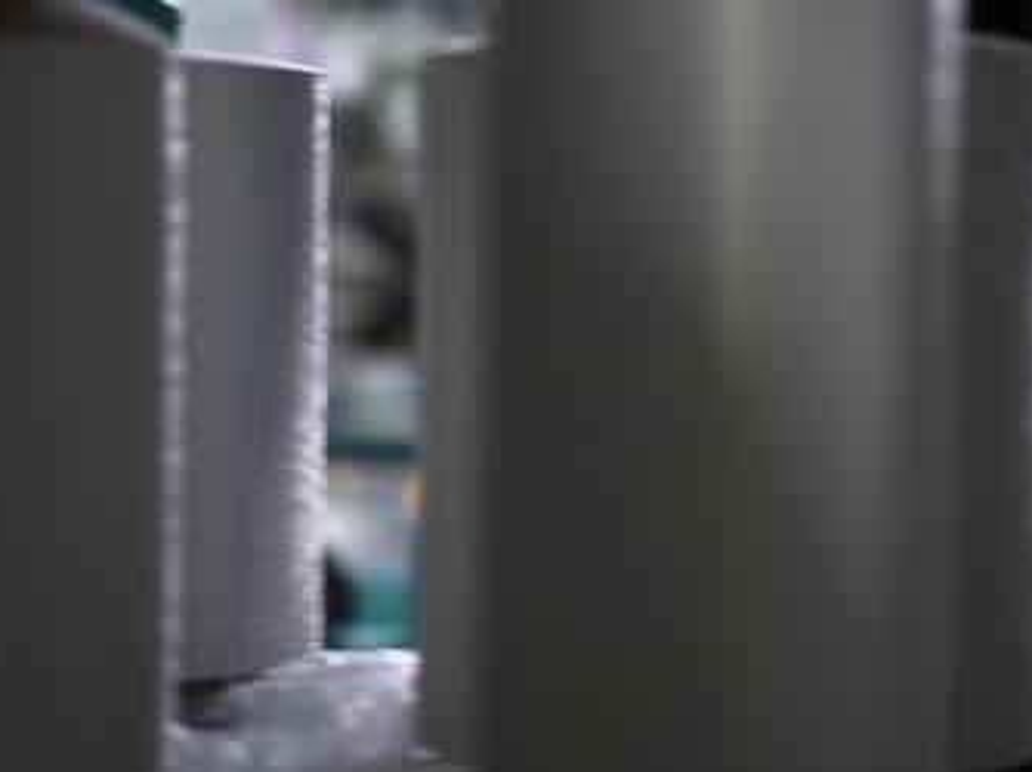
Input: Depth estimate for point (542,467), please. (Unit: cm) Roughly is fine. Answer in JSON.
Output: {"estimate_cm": 65}
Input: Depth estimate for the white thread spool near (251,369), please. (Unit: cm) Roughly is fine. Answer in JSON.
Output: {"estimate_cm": 76}
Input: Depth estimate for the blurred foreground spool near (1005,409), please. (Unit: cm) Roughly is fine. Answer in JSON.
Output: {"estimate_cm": 71}
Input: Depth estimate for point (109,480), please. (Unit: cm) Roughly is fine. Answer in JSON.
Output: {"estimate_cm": 64}
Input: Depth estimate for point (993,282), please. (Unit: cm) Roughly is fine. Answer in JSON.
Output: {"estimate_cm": 70}
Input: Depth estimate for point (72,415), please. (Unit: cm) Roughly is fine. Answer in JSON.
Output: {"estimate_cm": 63}
